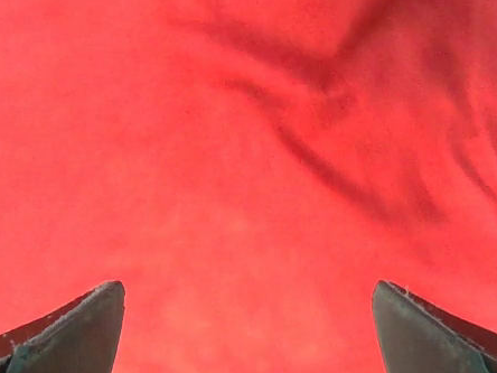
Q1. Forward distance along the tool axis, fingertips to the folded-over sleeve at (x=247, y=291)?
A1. 7.9 cm

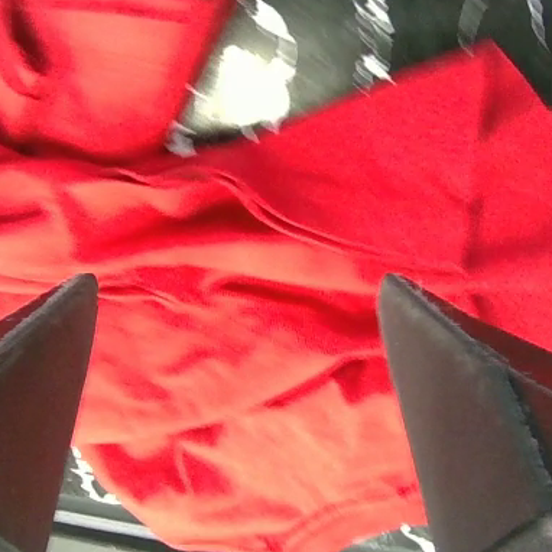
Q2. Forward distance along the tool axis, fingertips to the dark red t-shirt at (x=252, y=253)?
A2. 5.1 cm

